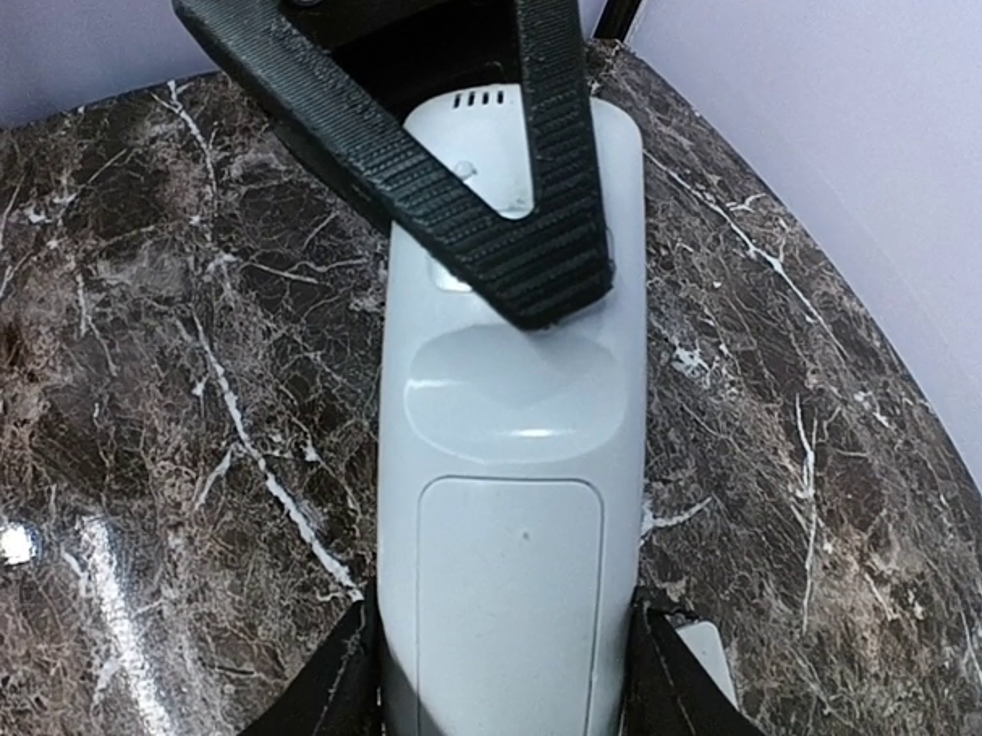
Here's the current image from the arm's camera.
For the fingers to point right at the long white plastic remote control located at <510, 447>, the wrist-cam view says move up.
